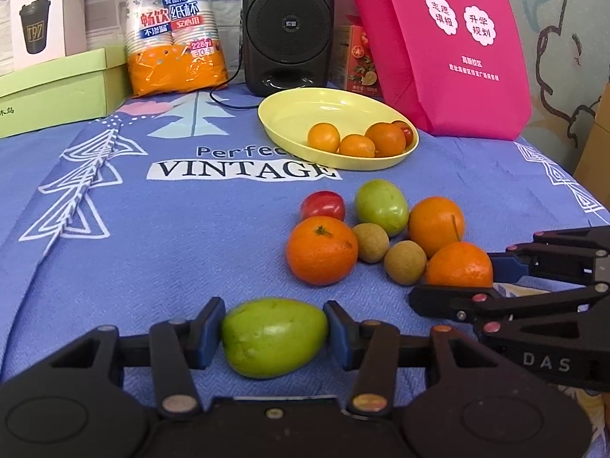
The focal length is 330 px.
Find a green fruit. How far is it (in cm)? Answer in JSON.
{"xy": [269, 336], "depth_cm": 11.9}
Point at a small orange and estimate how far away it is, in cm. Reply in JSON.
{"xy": [461, 263], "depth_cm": 15.3}
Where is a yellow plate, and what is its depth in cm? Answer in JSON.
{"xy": [288, 113], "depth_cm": 37.7}
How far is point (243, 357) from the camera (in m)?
0.120
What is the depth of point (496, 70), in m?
0.386
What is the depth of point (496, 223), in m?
0.240
